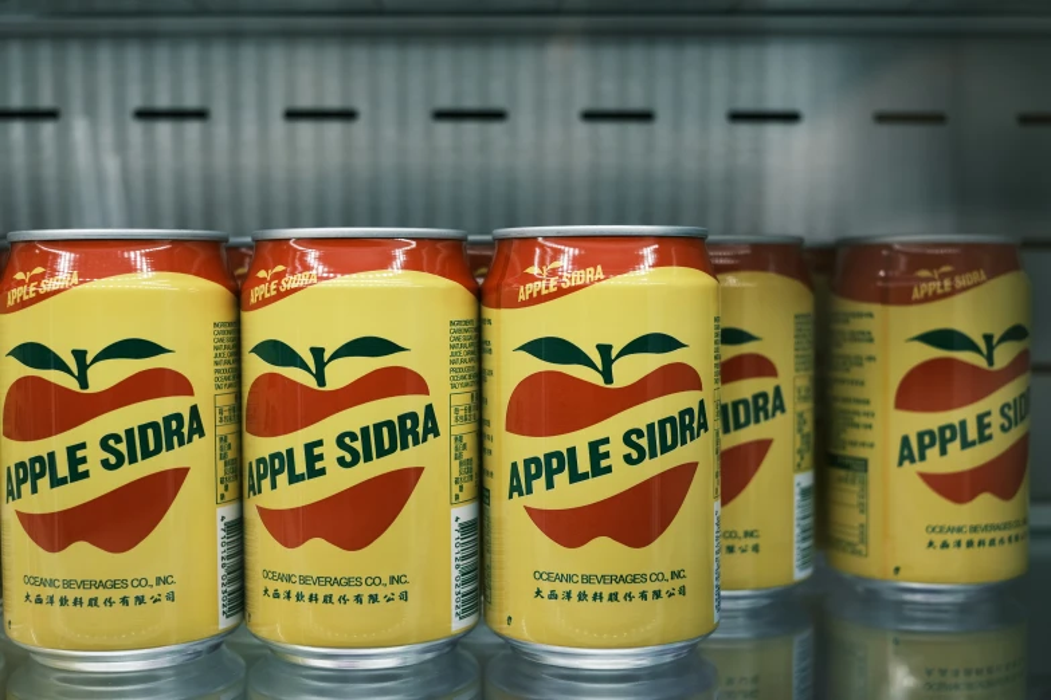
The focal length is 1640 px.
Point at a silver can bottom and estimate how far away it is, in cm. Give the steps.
Position in the image: (124, 657)
Edge pixels: (11, 641), (220, 644)
Size in the image = √((220 - 11)² + (644 - 641)²) = 209 px
Real size ≈ 5.8 cm
Distance = focal length · real size / size in the image = 1640 · 5.8 / 209 = 45.5 cm
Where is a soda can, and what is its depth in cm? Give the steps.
Position in the image: (599, 444)
Edge pixels: (599, 227), (603, 665)
Size in the image = √((603 - 599)² + (665 - 227)²) = 438 px
Real size ≈ 12.0 cm
Distance = focal length · real size / size in the image = 1640 · 12.0 / 438 = 44.9 cm
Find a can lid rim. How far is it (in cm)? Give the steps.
Position in the image: (114, 234)
Edge pixels: (7, 236), (224, 234)
Size in the image = √((224 - 7)² + (236 - 234)²) = 217 px
Real size ≈ 6.0 cm
Distance = focal length · real size / size in the image = 1640 · 6.0 / 217 = 45.3 cm
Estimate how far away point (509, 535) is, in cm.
45.6
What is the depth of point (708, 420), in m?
0.459
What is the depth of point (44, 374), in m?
0.449
